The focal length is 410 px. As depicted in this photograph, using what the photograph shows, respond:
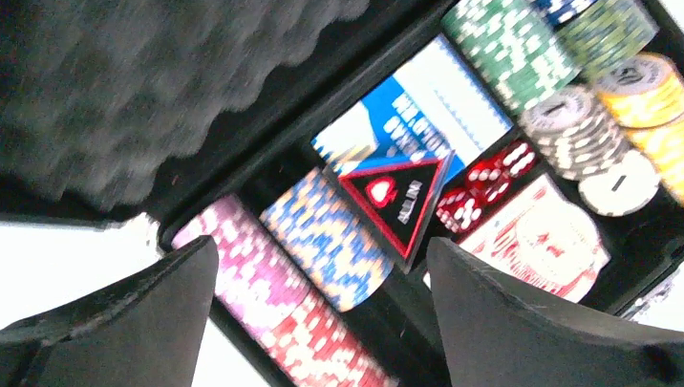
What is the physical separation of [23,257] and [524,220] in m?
0.295

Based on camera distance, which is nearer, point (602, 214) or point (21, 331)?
point (21, 331)

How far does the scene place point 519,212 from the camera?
232 millimetres

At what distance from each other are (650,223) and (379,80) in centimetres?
17.9

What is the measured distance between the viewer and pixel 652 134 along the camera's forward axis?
0.230m

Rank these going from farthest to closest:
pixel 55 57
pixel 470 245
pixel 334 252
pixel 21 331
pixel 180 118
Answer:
pixel 470 245
pixel 334 252
pixel 180 118
pixel 55 57
pixel 21 331

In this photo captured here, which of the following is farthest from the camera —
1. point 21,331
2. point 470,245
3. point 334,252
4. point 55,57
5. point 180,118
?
point 470,245

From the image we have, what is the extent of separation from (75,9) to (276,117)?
0.363ft

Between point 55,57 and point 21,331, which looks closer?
point 21,331

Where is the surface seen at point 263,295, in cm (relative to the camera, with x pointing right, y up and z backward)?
(-4.0, -5.1, -20.3)

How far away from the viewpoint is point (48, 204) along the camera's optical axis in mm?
151

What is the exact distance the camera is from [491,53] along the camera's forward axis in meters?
0.218

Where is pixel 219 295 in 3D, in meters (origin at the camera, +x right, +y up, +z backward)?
(-0.064, -0.053, -0.209)

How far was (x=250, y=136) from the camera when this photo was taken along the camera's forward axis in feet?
0.677

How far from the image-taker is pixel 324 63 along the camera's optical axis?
208 millimetres

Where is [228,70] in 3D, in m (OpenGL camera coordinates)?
(-0.049, 0.053, -0.175)

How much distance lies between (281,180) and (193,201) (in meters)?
0.047

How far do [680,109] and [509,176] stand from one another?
0.094 metres

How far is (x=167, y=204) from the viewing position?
20.4cm

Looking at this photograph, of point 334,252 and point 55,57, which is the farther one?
point 334,252

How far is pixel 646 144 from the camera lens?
0.234m

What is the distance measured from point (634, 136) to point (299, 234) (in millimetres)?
195

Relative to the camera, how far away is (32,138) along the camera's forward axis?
0.412 ft
